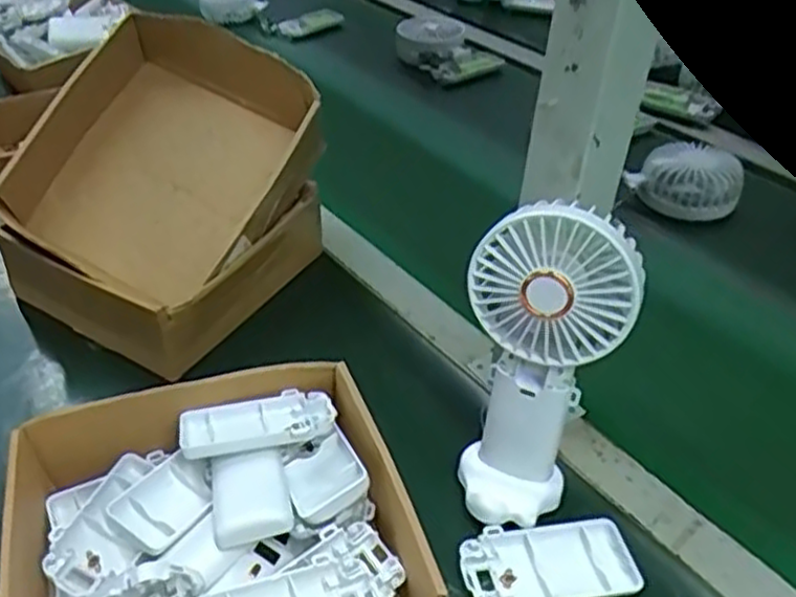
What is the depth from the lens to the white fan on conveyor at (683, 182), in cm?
72.6
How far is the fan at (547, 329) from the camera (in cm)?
43.1
